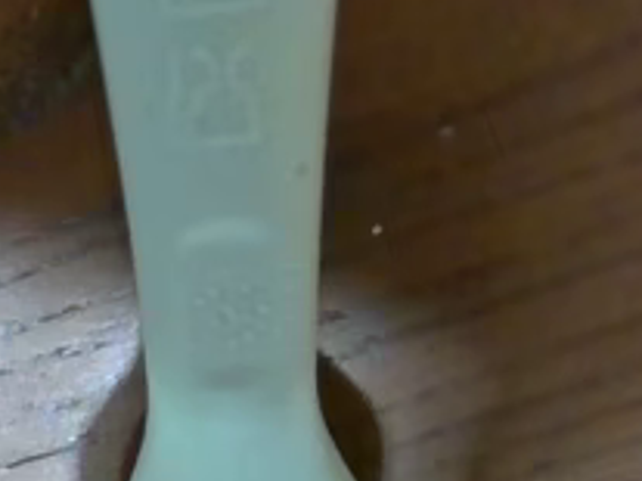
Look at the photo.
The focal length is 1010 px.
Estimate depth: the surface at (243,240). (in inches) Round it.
about 3 in
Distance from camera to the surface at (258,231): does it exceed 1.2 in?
yep
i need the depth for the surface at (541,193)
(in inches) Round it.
about 3 in
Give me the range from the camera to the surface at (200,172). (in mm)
about 64 mm
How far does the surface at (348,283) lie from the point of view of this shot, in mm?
about 77 mm
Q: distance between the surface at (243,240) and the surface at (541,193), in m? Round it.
about 0.02 m
